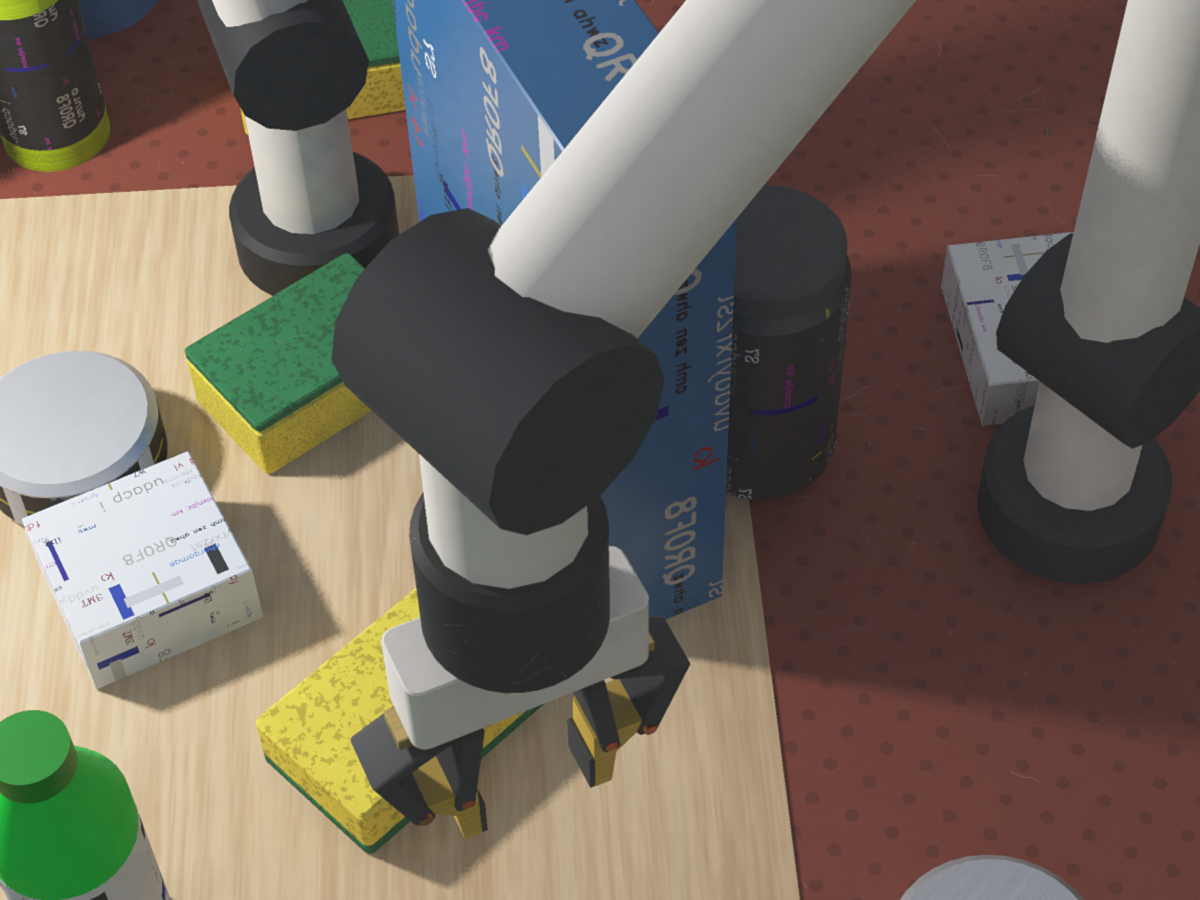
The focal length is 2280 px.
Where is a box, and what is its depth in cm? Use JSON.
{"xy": [143, 569], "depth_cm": 97.3}
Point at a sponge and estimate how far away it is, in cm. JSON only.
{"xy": [280, 369], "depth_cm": 103.9}
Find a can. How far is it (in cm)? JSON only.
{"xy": [73, 429], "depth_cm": 102.4}
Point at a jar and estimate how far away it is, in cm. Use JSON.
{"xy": [786, 342], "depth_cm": 94.4}
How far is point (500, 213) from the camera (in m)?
0.889
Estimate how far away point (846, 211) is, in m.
1.147
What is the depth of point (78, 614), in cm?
95.9
